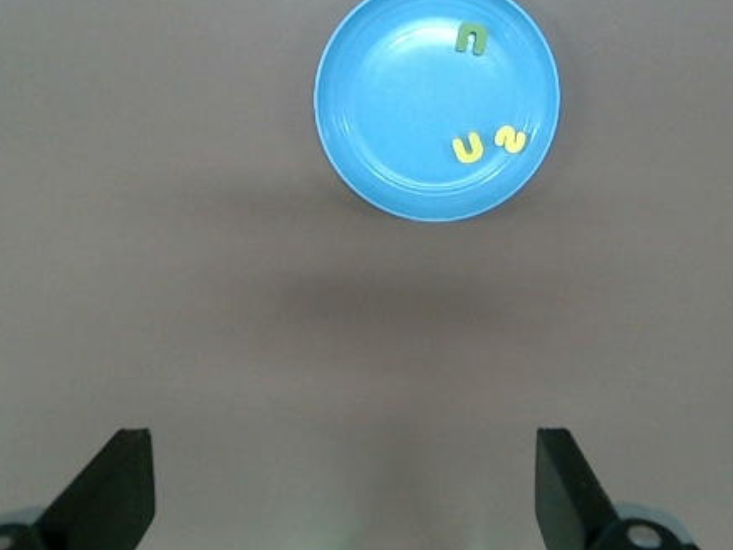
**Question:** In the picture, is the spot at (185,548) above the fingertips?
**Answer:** no

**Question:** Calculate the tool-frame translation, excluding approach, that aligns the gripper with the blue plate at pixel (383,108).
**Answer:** right: 0.6 cm, up: 10.2 cm

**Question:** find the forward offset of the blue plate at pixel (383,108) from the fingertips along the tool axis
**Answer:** 38.7 cm

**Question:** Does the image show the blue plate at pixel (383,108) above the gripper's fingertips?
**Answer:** yes

